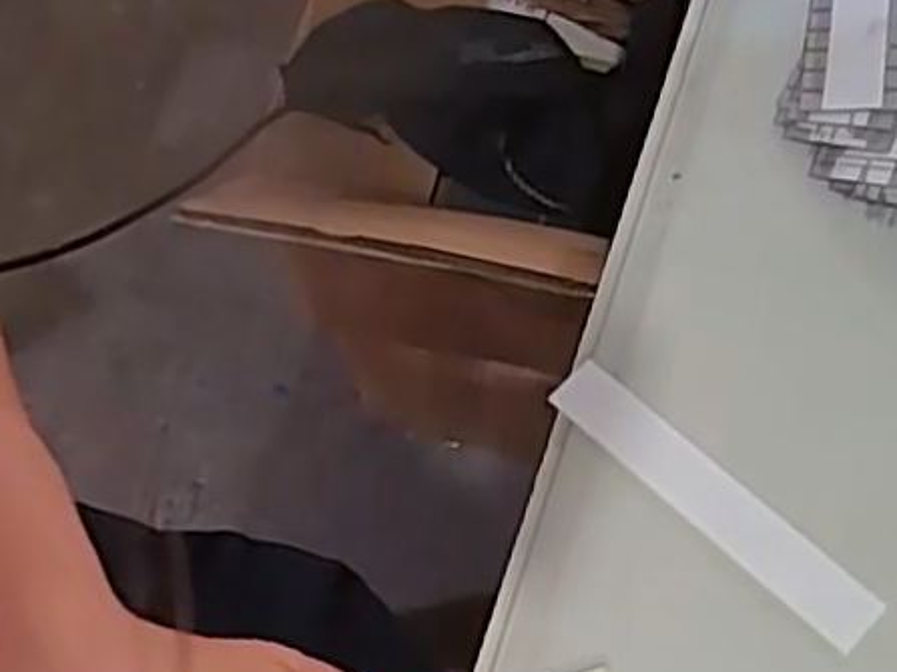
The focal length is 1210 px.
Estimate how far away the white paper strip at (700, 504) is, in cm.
39.3
